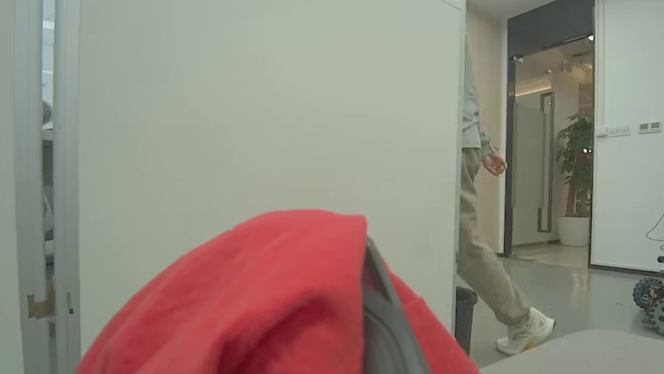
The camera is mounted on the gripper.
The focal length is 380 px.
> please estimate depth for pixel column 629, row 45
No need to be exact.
352 cm
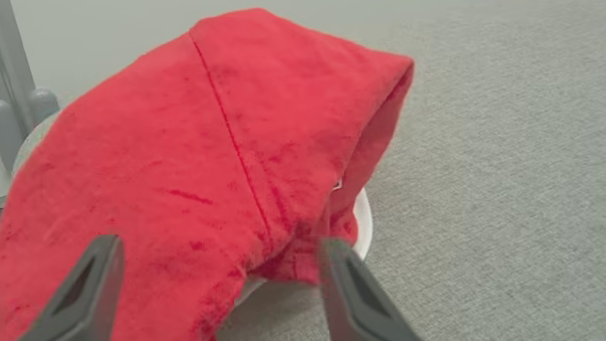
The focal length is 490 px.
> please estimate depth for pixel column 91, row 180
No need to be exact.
16 cm
